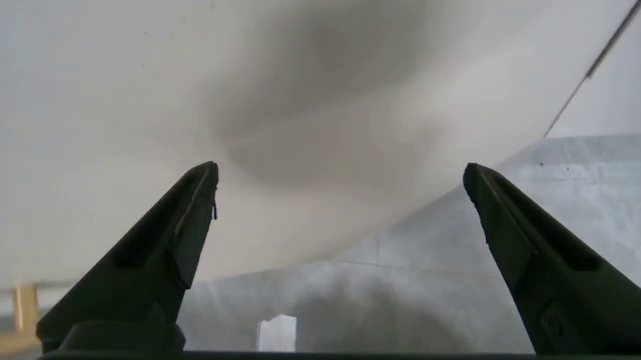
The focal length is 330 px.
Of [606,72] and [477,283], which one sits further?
[477,283]

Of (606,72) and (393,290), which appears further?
(393,290)

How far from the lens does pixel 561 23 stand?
0.23m

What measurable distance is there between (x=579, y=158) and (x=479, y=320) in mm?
338

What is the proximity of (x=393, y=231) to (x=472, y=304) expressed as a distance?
0.20 metres

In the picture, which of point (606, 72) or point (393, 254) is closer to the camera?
point (606, 72)

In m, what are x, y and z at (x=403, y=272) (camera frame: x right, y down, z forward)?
(0.170, 0.189, 0.664)

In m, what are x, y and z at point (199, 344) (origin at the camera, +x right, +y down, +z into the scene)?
(-0.312, 0.435, 0.860)

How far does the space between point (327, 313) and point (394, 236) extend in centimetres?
22.7

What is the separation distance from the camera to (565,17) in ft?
0.74

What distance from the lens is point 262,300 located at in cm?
80.2

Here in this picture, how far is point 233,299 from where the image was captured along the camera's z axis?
841 millimetres

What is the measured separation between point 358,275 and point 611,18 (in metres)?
0.59

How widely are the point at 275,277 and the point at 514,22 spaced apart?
70.9cm

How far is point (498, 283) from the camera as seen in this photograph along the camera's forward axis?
1.925 ft

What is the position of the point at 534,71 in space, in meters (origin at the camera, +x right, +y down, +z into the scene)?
(0.193, -0.096, 0.292)

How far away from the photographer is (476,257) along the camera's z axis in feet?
2.01

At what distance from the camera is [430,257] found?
0.65m

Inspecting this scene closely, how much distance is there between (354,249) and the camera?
718 millimetres

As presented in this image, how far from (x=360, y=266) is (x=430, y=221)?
176 millimetres

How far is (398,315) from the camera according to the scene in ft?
2.14
